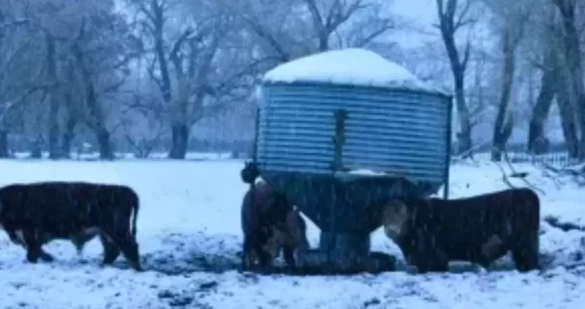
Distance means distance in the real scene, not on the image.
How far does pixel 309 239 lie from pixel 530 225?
5191mm

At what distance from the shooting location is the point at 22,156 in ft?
180

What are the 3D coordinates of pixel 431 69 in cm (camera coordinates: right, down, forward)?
(712, -433, 6003)

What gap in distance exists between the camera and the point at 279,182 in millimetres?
15953

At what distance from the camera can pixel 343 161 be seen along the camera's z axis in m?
15.6

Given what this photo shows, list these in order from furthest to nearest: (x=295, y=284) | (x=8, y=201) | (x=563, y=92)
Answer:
(x=563, y=92), (x=8, y=201), (x=295, y=284)

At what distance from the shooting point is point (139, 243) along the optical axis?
57.1 feet

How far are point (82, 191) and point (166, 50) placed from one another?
152 ft

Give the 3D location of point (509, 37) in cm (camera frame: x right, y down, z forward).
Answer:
(778, -421, 4222)

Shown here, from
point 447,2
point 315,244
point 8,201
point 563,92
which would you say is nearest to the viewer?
point 8,201

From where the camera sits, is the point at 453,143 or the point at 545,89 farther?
the point at 453,143

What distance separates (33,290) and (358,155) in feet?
17.9

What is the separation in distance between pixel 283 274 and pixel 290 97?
337 cm

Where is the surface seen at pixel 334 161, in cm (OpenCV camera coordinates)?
(55, 9, 1557)

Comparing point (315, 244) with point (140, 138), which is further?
point (140, 138)

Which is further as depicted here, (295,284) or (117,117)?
(117,117)

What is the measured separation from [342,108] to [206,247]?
3.39 metres

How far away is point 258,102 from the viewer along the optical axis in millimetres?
17234

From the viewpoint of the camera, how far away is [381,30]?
2281 inches

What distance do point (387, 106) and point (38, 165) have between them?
2057cm

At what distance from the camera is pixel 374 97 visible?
15.9 metres

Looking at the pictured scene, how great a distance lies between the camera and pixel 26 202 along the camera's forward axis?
1523cm

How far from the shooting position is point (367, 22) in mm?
58188
